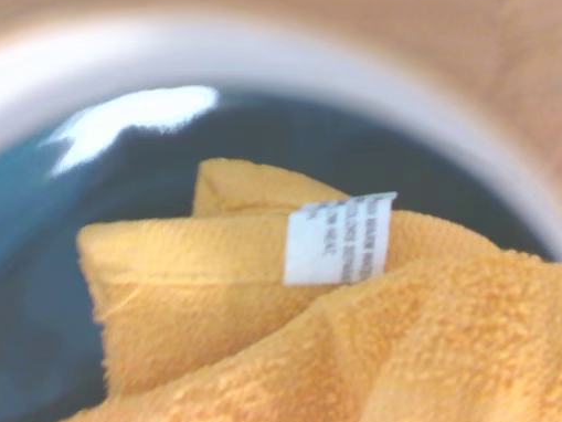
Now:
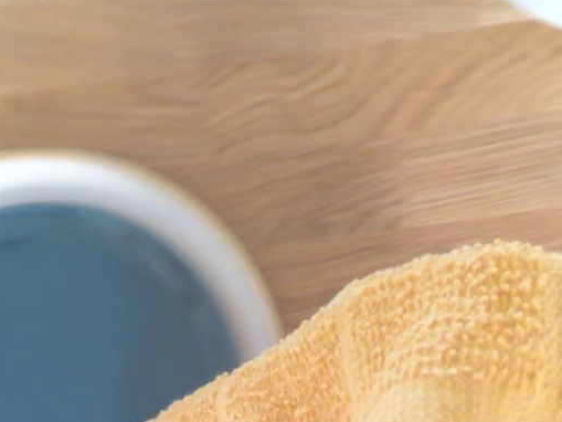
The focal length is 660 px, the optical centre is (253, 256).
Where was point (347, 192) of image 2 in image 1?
out of view
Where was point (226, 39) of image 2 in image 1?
out of view
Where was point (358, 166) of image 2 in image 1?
out of view
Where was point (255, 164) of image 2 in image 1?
out of view
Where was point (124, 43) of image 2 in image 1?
out of view
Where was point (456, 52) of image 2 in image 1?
out of view
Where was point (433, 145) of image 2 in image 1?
out of view
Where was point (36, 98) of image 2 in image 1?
out of view
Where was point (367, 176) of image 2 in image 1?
out of view
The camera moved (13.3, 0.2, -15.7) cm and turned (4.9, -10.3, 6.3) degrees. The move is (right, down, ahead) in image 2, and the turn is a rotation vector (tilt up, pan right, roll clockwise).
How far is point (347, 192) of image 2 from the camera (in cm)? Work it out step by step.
In image 1: out of view, so can't triangulate
Depth by eye ≈ 35.5 cm
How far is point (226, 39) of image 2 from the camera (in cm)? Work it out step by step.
In image 1: out of view, so can't triangulate
Depth by eye ≈ 36.3 cm
